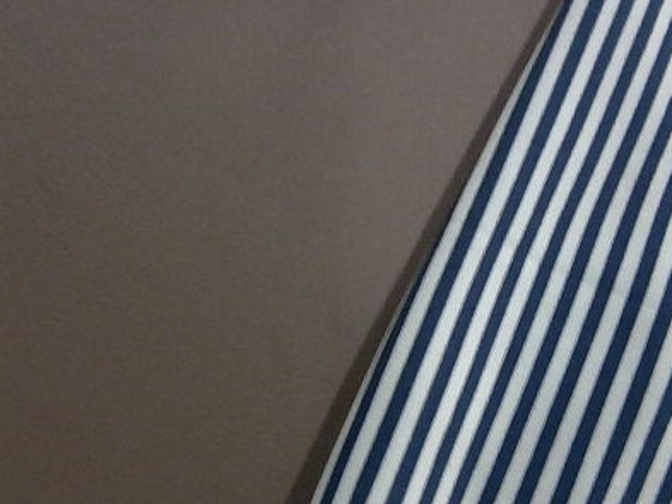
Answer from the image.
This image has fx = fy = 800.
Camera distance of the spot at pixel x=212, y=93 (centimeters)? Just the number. 17.6
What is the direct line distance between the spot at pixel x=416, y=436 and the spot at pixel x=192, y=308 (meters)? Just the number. 0.054
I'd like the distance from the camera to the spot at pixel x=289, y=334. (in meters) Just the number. 0.167
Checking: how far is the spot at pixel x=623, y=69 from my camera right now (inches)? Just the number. 6.8
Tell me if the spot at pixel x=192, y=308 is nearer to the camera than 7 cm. No.
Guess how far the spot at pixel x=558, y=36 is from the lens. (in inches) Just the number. 6.9
